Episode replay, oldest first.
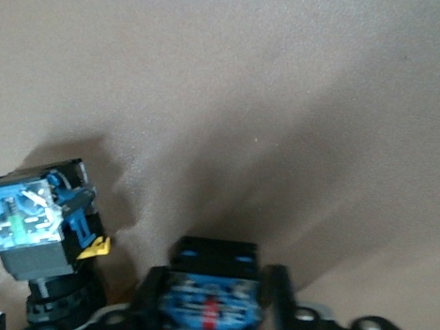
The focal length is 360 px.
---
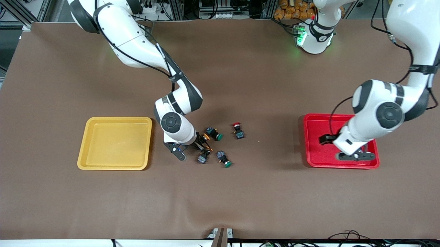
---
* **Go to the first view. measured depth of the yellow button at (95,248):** 14.7 centimetres
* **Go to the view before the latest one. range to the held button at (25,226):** 13.4 centimetres
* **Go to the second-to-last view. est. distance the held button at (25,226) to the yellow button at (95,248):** 2.6 centimetres
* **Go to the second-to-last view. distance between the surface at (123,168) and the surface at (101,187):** 1.3 centimetres
